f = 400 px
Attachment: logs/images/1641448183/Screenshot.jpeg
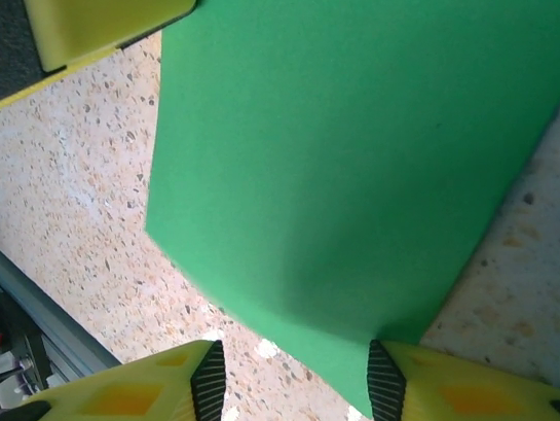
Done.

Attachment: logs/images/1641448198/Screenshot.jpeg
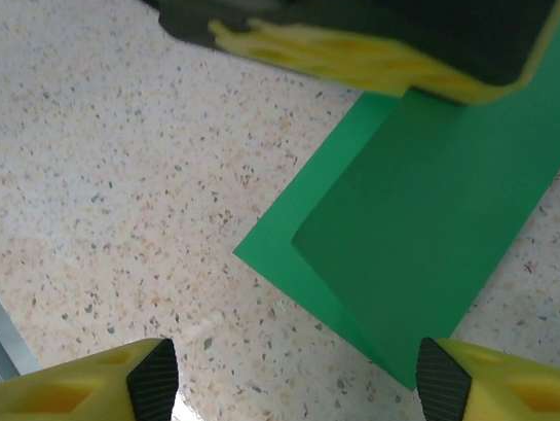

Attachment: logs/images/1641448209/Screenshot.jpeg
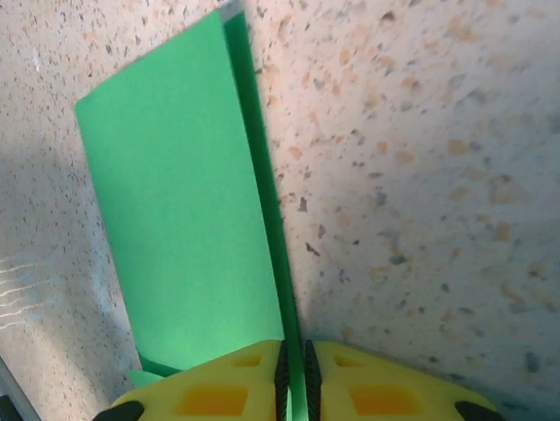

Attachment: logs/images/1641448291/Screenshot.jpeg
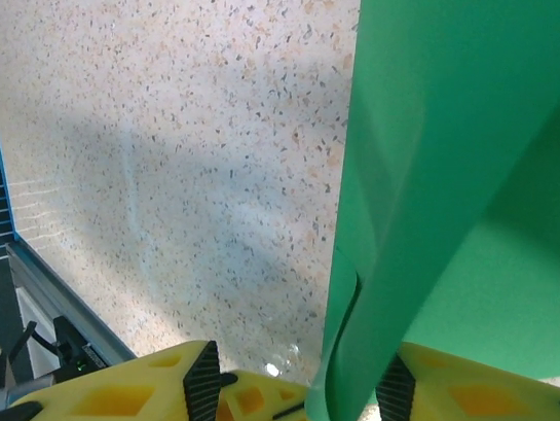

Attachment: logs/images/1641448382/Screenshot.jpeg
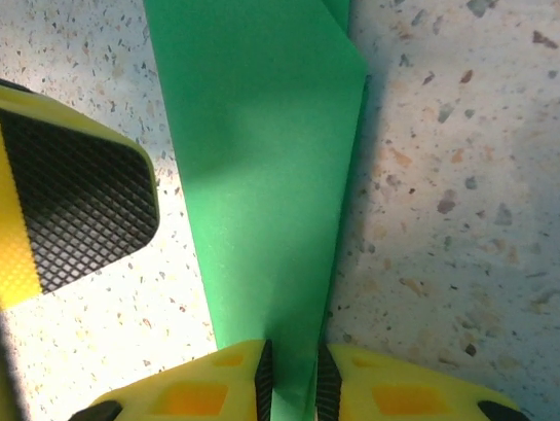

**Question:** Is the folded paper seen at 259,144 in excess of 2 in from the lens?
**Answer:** yes

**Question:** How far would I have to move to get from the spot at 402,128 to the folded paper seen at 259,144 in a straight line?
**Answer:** 1.2 in

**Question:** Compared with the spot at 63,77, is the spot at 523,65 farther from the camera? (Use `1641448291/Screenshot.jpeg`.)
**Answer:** no

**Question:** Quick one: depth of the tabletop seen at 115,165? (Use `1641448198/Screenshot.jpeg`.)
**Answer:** 8.7 in

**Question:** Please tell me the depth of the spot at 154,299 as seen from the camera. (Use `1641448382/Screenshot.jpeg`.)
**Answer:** 5.1 in

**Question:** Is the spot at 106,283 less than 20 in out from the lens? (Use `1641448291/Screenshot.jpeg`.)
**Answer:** yes

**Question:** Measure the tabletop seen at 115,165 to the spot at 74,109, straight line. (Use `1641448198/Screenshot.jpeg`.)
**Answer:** 2.1 in

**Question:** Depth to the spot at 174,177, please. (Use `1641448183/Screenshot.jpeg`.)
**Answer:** 5.0 in

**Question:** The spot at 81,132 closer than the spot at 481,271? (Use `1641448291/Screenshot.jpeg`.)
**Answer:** no

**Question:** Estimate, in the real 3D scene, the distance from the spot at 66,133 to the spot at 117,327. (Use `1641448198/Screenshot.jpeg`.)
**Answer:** 4.8 in

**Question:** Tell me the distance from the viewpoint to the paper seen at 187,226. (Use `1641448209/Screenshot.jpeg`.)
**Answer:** 4.7 in

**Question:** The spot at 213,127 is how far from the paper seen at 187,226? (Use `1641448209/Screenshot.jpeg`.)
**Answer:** 1.3 in

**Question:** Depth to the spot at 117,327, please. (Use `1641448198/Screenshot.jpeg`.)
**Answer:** 7.3 in

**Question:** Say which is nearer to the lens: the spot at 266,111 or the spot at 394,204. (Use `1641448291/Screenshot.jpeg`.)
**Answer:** the spot at 394,204

